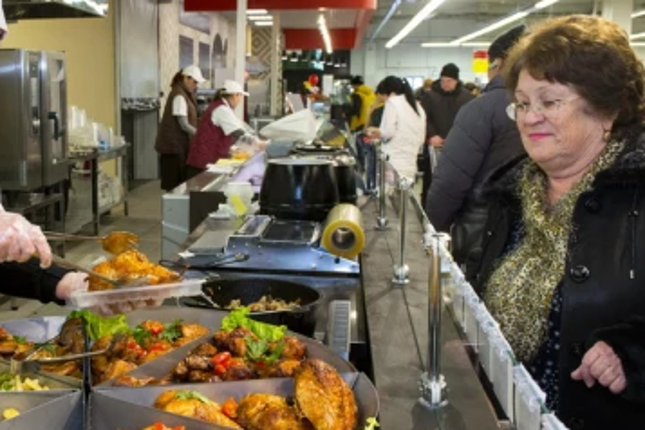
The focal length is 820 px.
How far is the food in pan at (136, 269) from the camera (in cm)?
222.3
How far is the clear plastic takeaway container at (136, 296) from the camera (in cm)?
195.5
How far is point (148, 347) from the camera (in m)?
1.926
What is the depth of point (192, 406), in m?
1.467
